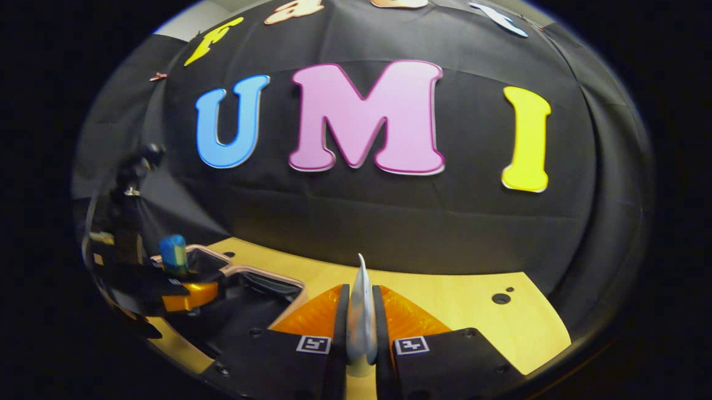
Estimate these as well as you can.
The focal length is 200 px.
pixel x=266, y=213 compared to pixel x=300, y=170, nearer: pixel x=300, y=170
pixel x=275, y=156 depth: 46.7 cm
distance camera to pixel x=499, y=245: 42.4 cm
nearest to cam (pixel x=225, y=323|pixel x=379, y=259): pixel x=225, y=323
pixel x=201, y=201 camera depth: 56.9 cm
